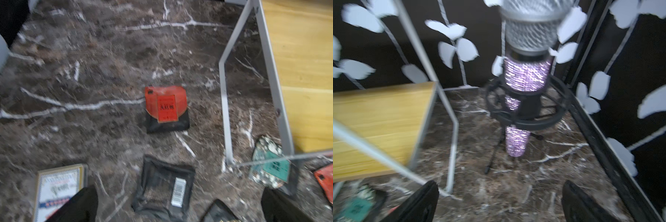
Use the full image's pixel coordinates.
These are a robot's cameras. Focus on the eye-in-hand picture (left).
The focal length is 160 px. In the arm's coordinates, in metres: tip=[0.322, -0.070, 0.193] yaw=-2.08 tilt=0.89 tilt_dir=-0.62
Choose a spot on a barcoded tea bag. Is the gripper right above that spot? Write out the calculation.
Barcoded tea bag: at (166, 190)
Going straight down, the gripper lands at: (170, 187)
Offset right in the picture ≈ -0.007 m
Offset up in the picture ≈ -0.004 m
Picture right, in the arm's axes = (cos(yaw), sin(yaw)) = (cos(-2.08), sin(-2.08)) = (-0.487, -0.873)
Picture up, in the arm's axes = (-sin(yaw), cos(yaw)) = (0.873, -0.487)
Move = offset right × picture right + offset up × picture up = -0.007 × (-0.487, -0.873) + (-0.004) × (0.873, -0.487) = (0.000, 0.008) m
Goal = tip + move = (0.322, -0.070) + (0.000, 0.008) = (0.322, -0.062) m
Length of the move = √(0.000² + 0.008²) = 0.008 m
Lined up (within 0.02 m)? 0.008 < 0.02, so yes
